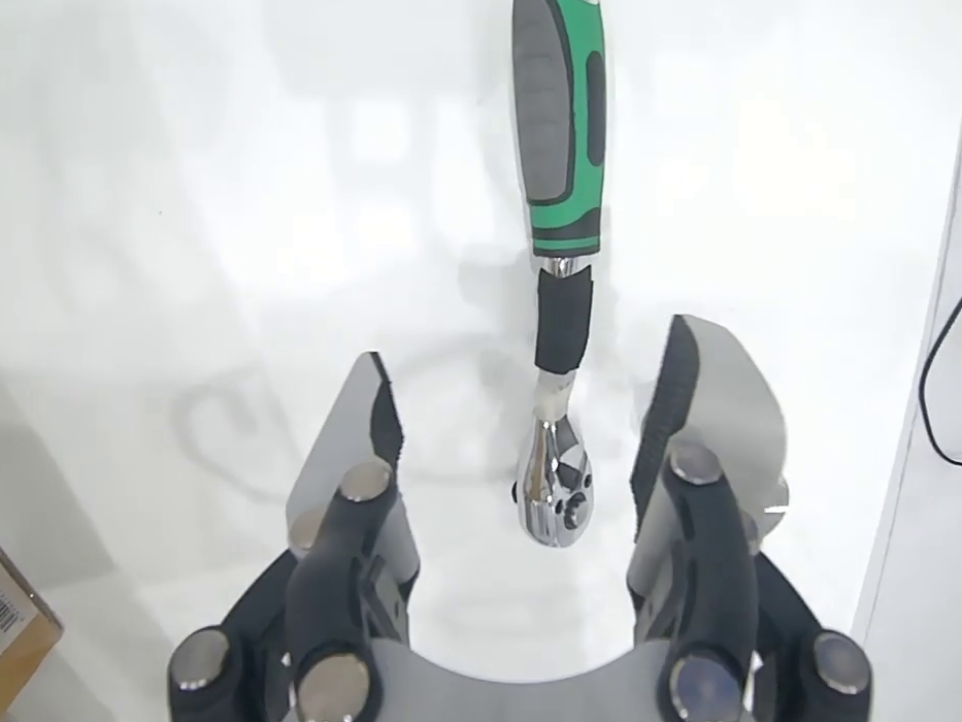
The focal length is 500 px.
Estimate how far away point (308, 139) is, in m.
0.16
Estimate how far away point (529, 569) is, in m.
0.25
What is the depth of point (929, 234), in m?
0.18
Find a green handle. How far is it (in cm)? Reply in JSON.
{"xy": [560, 87], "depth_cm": 13.4}
